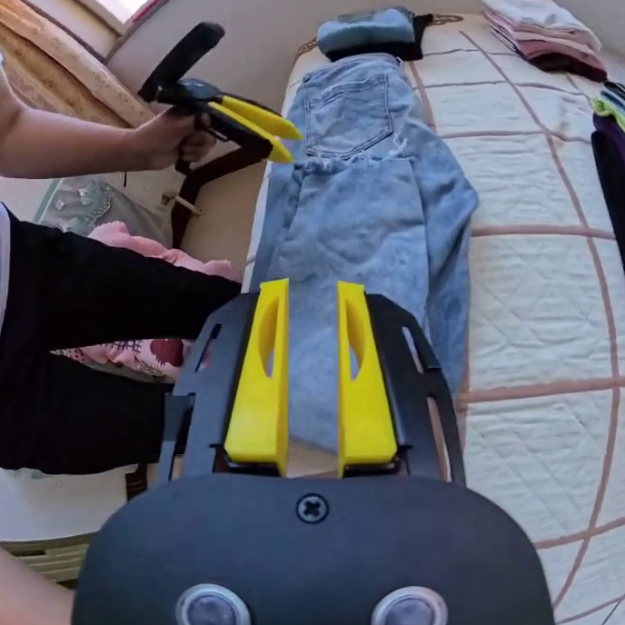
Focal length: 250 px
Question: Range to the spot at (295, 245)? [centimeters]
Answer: Approx. 32.8 cm

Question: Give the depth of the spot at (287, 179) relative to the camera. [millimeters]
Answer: Approx. 364 mm

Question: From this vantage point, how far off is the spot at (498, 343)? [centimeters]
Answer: Approx. 22.1 cm

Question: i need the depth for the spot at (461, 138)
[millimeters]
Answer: Approx. 299 mm

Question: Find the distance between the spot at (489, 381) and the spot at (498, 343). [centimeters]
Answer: Approx. 4.1 cm

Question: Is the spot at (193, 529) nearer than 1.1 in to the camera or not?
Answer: No

